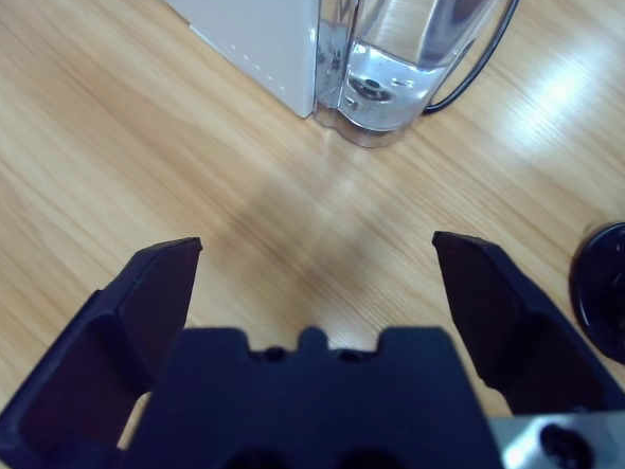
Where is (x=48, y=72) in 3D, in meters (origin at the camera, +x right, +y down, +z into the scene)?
(-0.209, -0.128, 0.250)

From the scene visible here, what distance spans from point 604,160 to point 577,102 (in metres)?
0.053

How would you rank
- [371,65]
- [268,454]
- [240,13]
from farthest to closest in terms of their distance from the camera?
[240,13], [371,65], [268,454]

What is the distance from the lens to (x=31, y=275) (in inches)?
8.58

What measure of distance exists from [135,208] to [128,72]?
0.111m

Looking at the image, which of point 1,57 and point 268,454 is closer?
point 268,454

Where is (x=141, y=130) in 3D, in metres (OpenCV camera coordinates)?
(-0.130, -0.079, 0.243)

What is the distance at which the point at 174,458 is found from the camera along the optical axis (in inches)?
1.51

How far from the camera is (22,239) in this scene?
0.730ft

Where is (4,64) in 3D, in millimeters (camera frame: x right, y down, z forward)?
(-248, -138, 250)

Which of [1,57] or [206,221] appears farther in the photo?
[1,57]

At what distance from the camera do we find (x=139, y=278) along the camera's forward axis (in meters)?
0.081

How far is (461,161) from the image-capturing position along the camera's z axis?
0.250m

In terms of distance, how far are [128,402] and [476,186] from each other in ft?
0.835

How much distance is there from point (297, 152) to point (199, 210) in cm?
8.5

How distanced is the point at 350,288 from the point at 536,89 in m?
0.227

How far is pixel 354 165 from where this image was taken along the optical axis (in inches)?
9.65

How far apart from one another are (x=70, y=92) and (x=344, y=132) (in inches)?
8.46

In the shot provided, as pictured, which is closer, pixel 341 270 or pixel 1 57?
pixel 341 270

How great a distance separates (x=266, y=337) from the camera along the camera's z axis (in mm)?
217

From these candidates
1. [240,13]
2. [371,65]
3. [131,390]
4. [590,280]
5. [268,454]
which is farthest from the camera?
[590,280]

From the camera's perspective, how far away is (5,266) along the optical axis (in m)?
0.218

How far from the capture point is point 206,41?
261mm
